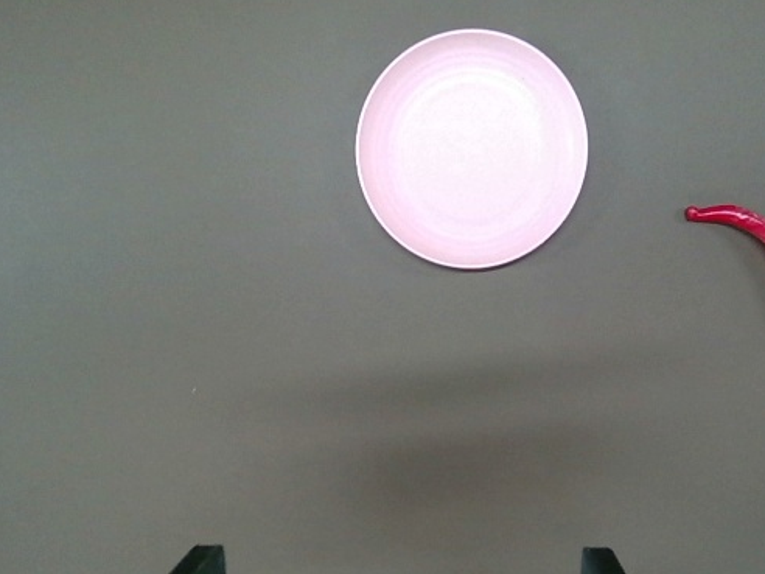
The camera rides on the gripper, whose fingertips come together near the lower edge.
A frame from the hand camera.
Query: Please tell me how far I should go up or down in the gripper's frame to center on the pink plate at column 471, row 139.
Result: 0.198 meters up
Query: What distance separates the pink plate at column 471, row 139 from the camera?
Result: 0.523 meters
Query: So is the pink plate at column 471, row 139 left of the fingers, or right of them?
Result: right
